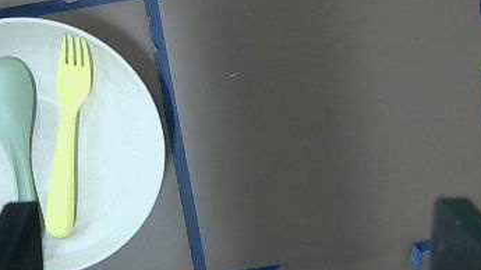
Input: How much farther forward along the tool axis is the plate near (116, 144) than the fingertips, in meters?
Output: 0.323 meters
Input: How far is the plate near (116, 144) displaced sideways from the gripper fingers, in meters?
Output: 0.074 meters to the left
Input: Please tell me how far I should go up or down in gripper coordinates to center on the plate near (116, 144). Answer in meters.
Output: 0.096 meters down
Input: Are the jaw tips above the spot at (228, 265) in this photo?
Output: yes
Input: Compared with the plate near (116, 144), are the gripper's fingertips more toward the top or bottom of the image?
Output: bottom
